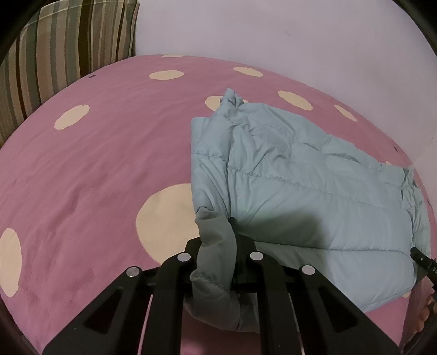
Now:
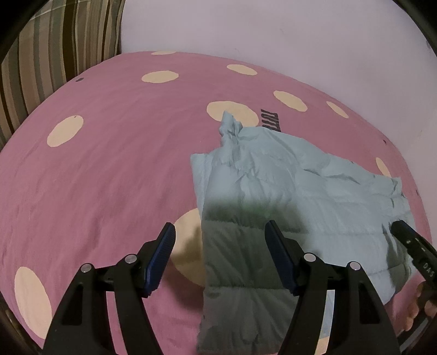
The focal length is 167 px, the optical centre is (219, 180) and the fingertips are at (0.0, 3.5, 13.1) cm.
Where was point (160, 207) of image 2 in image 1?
[138, 183]
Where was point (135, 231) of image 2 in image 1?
[108, 204]
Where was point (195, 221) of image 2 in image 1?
[171, 199]
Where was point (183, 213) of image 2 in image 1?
[161, 189]
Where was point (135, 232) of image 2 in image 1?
[108, 204]
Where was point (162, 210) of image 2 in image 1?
[140, 185]
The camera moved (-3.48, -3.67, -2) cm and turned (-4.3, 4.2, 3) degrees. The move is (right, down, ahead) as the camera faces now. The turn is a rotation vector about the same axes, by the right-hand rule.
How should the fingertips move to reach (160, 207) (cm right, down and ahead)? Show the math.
Same point in image 1: (138, 183)
Lens distortion: too large to triangulate
Estimated depth ≈ 18.6 cm
Right of the camera ≈ -7.0 cm
Down from the camera ≈ 3.2 cm
Offset = (right, down, depth) - fingertips = (-7.0, 3.2, 18.6) - (0.0, 3.5, 13.1) = (-7.0, -0.3, 5.5) cm
Would the fingertips close on that exact spot? no
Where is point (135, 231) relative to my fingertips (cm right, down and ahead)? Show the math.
Same point in image 1: (108, 204)
Lens distortion: too large to triangulate
Estimated depth ≈ 16.3 cm
Right of the camera ≈ -9.5 cm
Down from the camera ≈ 5.8 cm
Offset = (right, down, depth) - fingertips = (-9.5, 5.8, 16.3) - (0.0, 3.5, 13.1) = (-9.5, 2.3, 3.2) cm
Would the fingertips close on that exact spot? no
